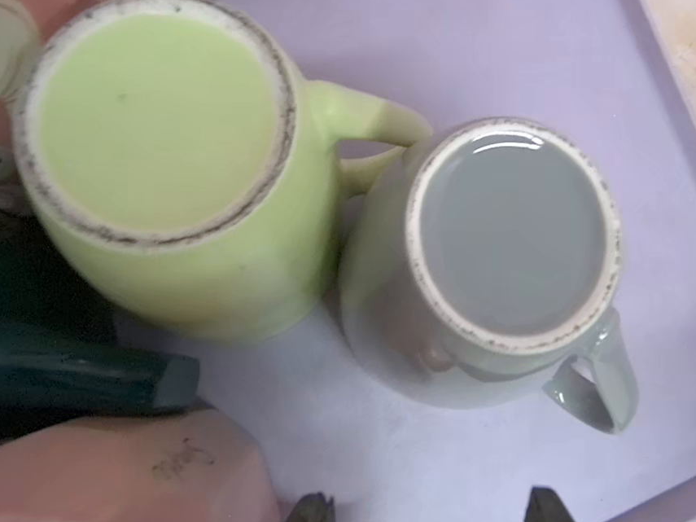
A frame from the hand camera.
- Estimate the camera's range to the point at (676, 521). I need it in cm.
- 20.1cm.
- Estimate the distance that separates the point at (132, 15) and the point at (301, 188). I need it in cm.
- 5.0cm.
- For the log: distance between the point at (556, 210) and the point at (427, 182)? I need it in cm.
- 3.1cm.
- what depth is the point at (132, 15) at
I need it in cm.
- 12.2cm.
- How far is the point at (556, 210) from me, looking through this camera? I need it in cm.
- 12.2cm.
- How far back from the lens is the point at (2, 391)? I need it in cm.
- 13.4cm.
